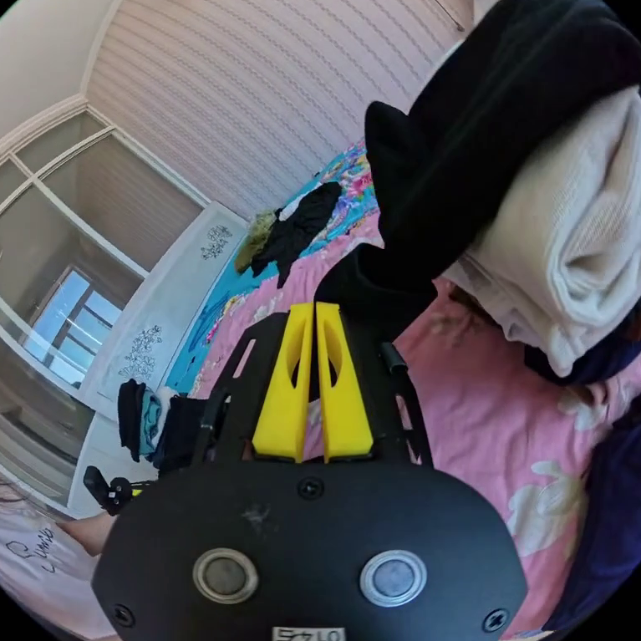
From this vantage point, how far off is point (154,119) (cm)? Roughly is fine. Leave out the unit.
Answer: 112
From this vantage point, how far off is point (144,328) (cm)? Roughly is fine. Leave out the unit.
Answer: 124
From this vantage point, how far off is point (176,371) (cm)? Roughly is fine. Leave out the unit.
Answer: 122
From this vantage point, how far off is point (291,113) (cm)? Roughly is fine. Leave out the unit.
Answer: 110
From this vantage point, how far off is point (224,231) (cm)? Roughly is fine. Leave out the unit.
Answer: 178
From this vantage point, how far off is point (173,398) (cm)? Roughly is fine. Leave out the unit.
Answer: 83
